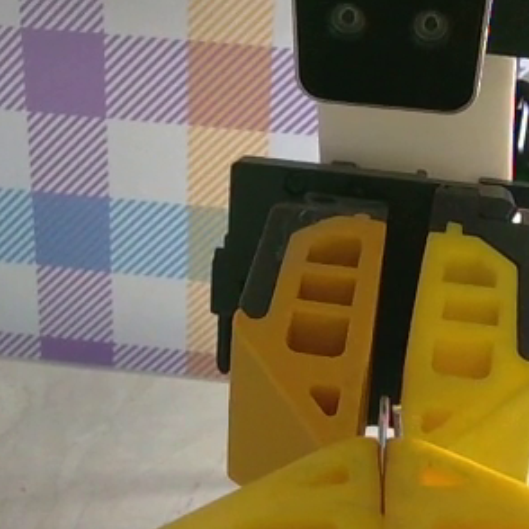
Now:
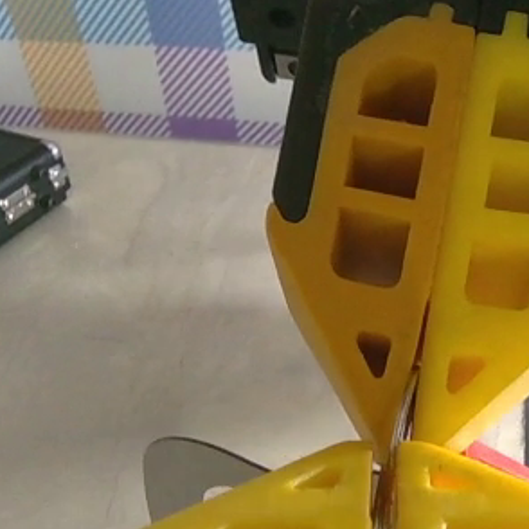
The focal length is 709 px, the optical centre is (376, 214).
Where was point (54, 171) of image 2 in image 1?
out of view
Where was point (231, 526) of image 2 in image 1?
on the gripper
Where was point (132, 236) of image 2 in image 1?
out of view
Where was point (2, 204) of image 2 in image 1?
out of view
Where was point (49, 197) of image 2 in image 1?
out of view
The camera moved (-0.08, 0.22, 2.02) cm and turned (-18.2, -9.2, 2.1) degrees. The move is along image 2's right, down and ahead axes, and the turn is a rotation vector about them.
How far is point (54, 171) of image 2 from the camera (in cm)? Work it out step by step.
Match in image 1: out of view, so can't triangulate
Estimated depth: about 65.3 cm
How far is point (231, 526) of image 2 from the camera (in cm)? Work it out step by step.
Match in image 1: it moves with the camera, so can't triangulate
Estimated depth: about 7.1 cm
